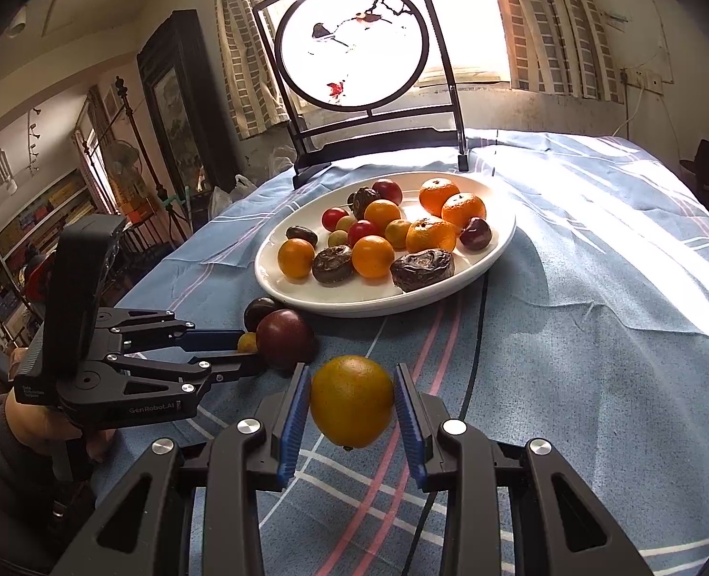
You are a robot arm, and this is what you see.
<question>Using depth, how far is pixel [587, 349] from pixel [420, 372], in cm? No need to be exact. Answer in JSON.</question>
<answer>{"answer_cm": 11}</answer>
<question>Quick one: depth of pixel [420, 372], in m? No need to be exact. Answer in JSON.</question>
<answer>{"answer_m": 0.17}</answer>
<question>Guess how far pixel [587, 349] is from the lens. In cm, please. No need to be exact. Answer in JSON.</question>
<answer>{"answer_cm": 14}</answer>
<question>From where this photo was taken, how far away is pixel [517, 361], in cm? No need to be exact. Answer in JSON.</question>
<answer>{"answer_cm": 15}</answer>
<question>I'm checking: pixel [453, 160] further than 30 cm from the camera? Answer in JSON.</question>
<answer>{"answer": true}</answer>
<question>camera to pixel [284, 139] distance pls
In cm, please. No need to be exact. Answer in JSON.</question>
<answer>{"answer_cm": 134}</answer>
